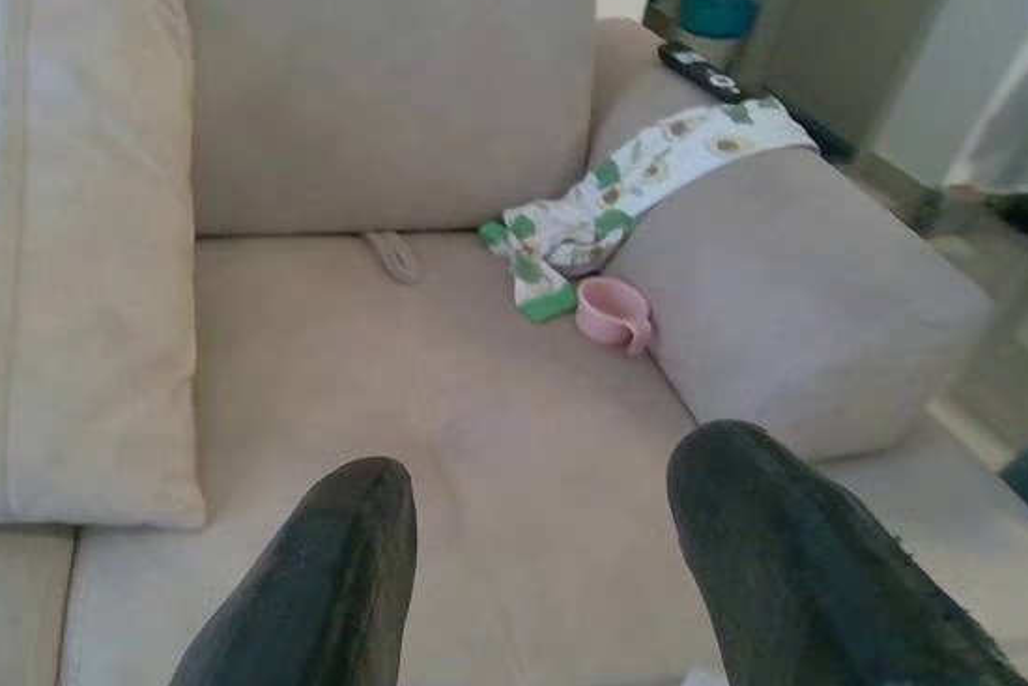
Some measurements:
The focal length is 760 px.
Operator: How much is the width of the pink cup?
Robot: About 3.2 inches across.
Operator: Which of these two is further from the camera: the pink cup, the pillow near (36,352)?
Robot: The pink cup is further.
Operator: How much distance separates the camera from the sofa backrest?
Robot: 33.2 inches.
